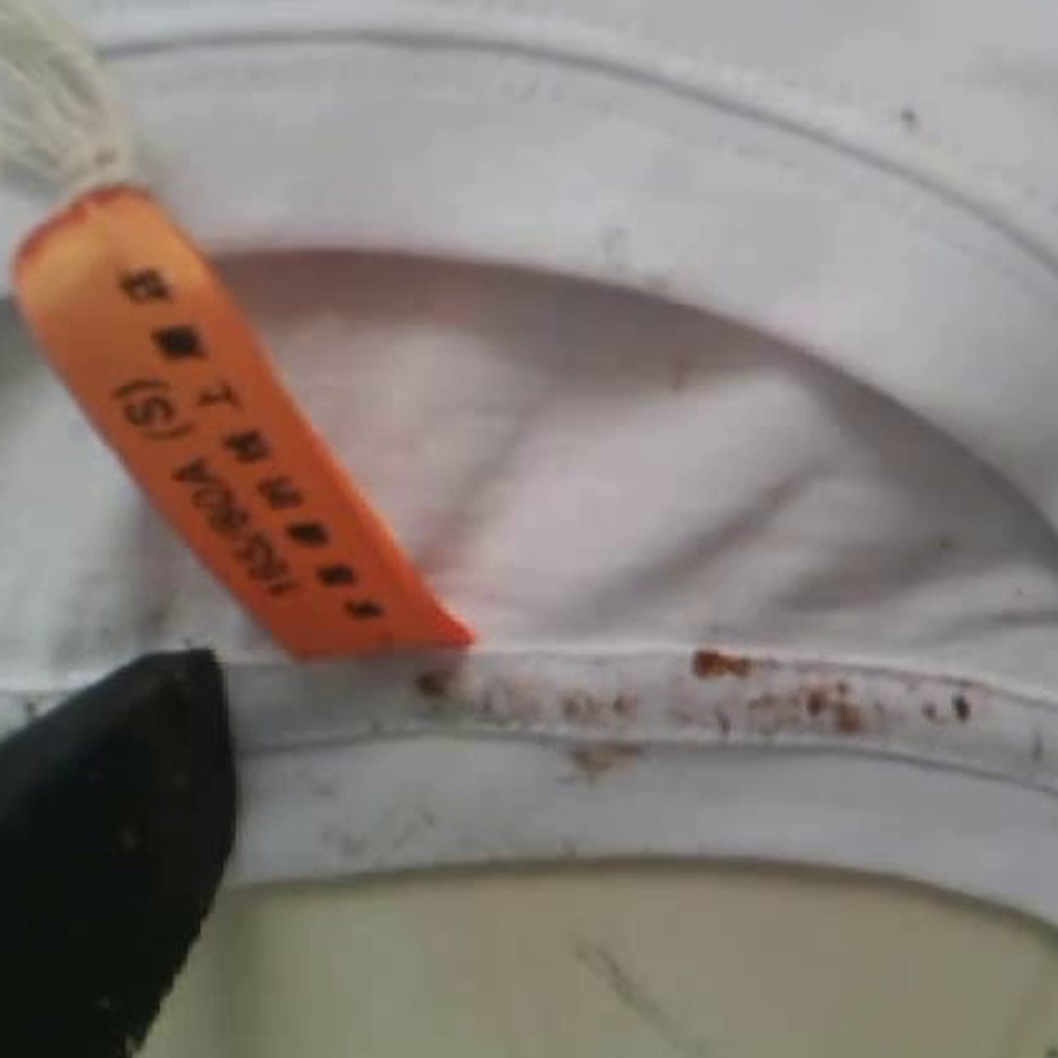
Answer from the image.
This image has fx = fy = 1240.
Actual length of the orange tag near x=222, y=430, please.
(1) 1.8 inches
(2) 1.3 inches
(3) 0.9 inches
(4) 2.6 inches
(1) 1.8 inches
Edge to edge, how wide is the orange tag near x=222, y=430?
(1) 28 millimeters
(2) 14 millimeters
(2) 14 millimeters
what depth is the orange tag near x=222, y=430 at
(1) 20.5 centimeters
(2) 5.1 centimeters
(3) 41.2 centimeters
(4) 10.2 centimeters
(4) 10.2 centimeters
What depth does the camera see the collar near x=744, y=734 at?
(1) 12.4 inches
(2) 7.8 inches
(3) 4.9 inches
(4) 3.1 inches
(3) 4.9 inches
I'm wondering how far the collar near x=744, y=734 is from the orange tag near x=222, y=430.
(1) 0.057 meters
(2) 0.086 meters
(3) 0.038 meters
(1) 0.057 meters
